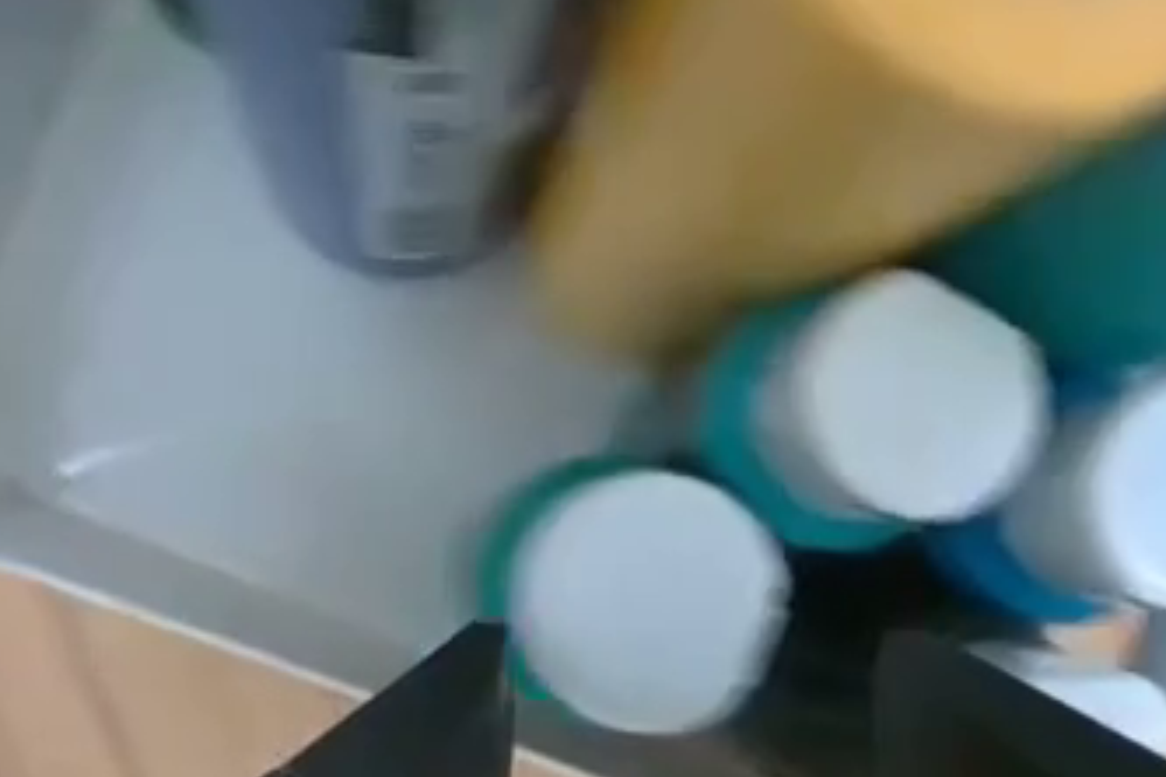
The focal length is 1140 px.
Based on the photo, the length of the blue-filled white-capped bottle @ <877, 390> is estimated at 4.0 centimetres.
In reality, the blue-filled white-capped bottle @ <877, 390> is 2.7 centimetres wide.
